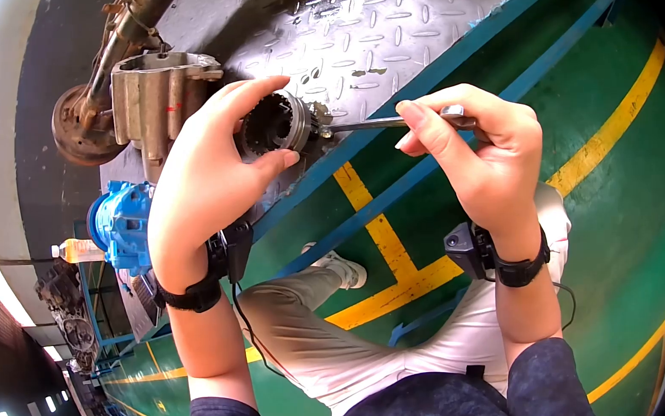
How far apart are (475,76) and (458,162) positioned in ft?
2.684

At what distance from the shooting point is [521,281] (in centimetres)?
17.8

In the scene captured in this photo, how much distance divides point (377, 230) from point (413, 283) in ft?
0.760

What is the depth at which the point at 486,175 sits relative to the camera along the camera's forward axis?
0.412 feet

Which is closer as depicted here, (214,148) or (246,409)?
(214,148)

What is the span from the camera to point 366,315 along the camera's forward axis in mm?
959

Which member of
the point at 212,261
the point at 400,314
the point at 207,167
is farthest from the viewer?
the point at 400,314

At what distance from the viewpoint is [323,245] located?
2.453 ft

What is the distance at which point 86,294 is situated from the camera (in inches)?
49.49

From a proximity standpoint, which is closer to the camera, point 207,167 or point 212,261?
point 207,167

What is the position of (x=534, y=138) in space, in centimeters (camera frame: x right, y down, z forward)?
(10.9, -3.7, 10.5)

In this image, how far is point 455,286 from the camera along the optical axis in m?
0.841

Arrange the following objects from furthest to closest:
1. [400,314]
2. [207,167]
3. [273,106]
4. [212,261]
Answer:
[400,314] → [273,106] → [212,261] → [207,167]

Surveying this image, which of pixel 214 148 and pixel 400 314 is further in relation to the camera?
pixel 400 314

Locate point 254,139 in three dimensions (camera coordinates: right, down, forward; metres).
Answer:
(-0.076, -0.068, 0.242)

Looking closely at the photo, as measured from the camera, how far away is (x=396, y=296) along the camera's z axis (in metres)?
0.902

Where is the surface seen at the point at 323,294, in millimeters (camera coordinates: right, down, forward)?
(-24, 252, 733)

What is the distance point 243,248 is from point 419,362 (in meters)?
0.410

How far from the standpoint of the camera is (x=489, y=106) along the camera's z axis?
110 mm

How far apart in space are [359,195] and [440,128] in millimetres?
848

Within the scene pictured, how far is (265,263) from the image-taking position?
1178mm

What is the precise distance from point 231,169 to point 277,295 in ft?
1.621

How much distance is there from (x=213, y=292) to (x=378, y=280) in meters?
0.813
